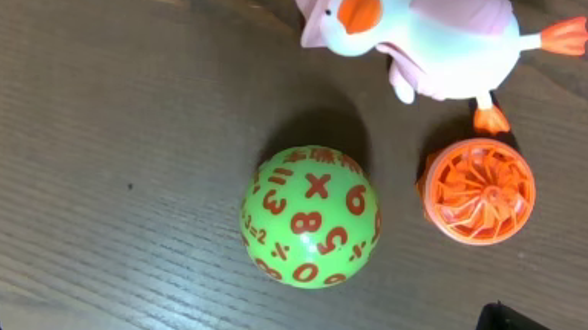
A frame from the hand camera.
Q: Looking at the orange ribbed wheel, how wide is it in millimetres? Just the number.
A: 52
Q: What's the green ball's width in millimetres? Just the number.
A: 61
Q: Using depth, how far is the green ball at (x=310, y=207) from the orange ribbed wheel at (x=480, y=191) in millimetres? Just the number.
A: 91
